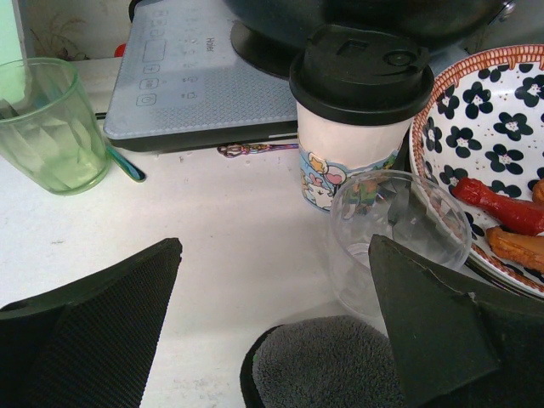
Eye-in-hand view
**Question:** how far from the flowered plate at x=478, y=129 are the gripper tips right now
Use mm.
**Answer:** About 227 mm straight-line.

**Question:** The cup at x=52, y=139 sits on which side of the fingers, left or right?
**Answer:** Left.

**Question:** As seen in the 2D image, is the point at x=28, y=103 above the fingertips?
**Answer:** Yes.

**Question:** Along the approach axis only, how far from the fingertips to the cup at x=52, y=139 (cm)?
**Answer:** Approx. 11.2 cm.

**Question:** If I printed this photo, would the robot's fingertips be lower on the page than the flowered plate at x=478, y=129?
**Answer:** Yes.

